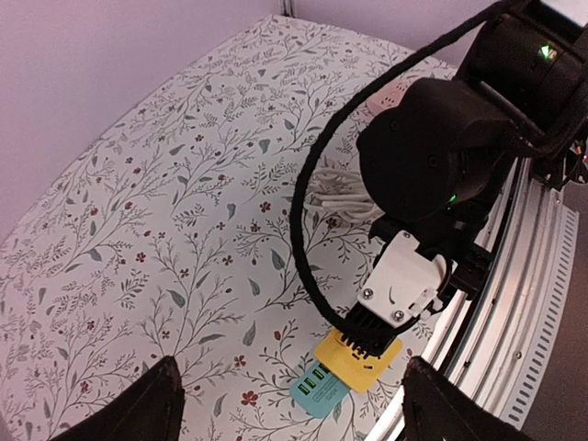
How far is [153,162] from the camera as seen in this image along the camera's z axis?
516mm

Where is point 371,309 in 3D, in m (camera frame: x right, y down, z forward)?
(0.051, 0.059, 0.189)

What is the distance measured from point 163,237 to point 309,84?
0.399m

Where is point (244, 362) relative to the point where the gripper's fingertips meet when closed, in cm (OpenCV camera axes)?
(-5.4, 11.8, 24.2)

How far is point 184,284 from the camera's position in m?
0.392

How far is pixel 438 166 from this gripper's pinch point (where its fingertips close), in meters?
0.105

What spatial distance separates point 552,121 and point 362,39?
671 millimetres

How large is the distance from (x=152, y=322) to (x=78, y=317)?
134mm

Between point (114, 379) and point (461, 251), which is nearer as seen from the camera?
point (461, 251)

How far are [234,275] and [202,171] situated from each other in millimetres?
191

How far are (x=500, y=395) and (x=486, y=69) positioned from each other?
352 millimetres

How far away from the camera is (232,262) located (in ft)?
1.324

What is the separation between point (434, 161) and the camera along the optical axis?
0.131 m

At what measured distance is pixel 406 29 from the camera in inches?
26.18

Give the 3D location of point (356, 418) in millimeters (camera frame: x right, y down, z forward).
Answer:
(72, 222, 290)

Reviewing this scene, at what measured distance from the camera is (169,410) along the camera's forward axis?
0.081 meters

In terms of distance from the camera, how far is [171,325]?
14.33 inches

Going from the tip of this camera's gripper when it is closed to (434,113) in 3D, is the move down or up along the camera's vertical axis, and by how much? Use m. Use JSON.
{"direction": "up", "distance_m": 0.097}

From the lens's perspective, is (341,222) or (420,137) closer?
(420,137)

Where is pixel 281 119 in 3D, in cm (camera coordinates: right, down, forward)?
(-1.7, -16.9, 53.7)

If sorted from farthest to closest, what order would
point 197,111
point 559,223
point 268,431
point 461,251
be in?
point 197,111 → point 559,223 → point 268,431 → point 461,251

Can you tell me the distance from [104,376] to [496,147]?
18.89 inches

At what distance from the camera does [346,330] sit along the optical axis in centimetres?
19.1

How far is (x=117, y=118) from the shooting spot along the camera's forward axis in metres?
0.598

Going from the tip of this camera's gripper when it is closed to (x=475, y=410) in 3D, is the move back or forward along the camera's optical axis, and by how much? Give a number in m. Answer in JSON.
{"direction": "back", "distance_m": 0.034}

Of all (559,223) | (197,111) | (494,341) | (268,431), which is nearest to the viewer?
(268,431)
